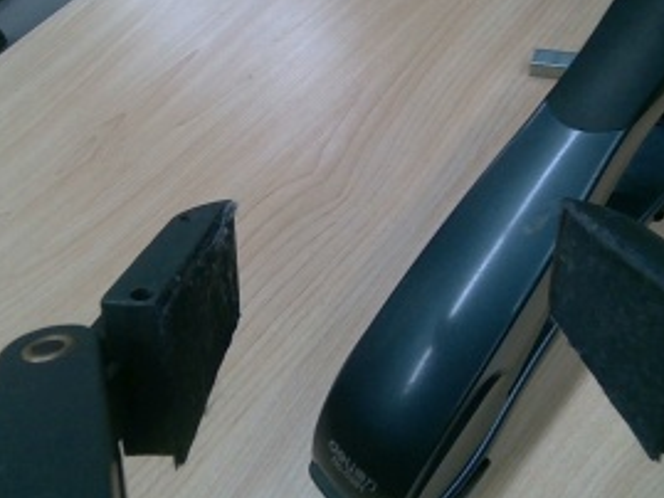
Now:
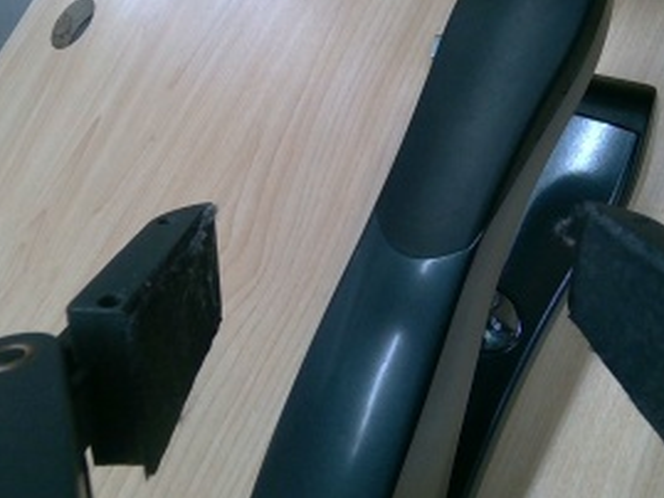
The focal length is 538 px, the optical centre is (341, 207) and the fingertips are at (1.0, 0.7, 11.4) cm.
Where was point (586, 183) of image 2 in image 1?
[650, 179]
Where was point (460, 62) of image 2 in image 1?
[622, 19]
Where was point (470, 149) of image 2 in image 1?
[631, 65]
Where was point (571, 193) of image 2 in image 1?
[637, 185]
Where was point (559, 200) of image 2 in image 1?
[626, 184]
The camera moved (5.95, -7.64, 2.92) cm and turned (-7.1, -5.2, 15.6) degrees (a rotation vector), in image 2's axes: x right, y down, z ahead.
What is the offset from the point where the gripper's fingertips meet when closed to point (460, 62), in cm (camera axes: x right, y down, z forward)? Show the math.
Same point in image 1: (622, 19)
Lens distortion: small
Without the rotation = (622, 19) rotated by (7.1, 5.2, -15.6) degrees = (628, -157)
Shift in y = -157 - 62 = -219 px
Pixels from centre = -157 - 207 = -364 px
Depth = (focal length * move down - pixels from centre * move ahead) / shift = (538 * (-7.64) - (-364) * 2.92) / (-219) = (-4110.32 - (-1062.88)) / (-219) = -3047.44 / (-219) = 13.9 cm
Right of the camera = (x - centre x) * depth / focal length = (460 - 341) * 13.9 / 538 = 3.1 cm
Down from the camera = (y - centre y) * depth / focal length = (62 - 207) * 13.9 / 538 = -3.7 cm
Offset = (right, down, depth) - fingertips = (3.1, -3.7, 13.9) - (1.0, 0.7, 11.4) = (2.1, -4.4, 2.5) cm
Is that point where the fingertips would close? no
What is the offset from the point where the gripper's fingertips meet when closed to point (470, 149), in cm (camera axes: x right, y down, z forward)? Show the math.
Same point in image 1: (631, 65)
Lens distortion: small
Without the rotation = (631, 65) rotated by (7.1, 5.2, -15.6) degrees = (650, -108)
Shift in y = -108 - 149 = -257 px
Pixels from centre = -108 - 207 = -315 px
Depth = (focal length * move down - pixels from centre * move ahead) / shift = (538 * (-7.64) - (-315) * 2.92) / (-257) = (-4110.32 - (-919.8)) / (-257) = -3190.52 / (-257) = 12.4 cm
Right of the camera = (x - centre x) * depth / focal length = (470 - 341) * 12.4 / 538 = 3.0 cm
Down from the camera = (y - centre y) * depth / focal length = (149 - 207) * 12.4 / 538 = -1.3 cm
Offset = (right, down, depth) - fingertips = (3.0, -1.3, 12.4) - (1.0, 0.7, 11.4) = (2.0, -2.0, 1.0) cm
Is that point where the fingertips would close? no
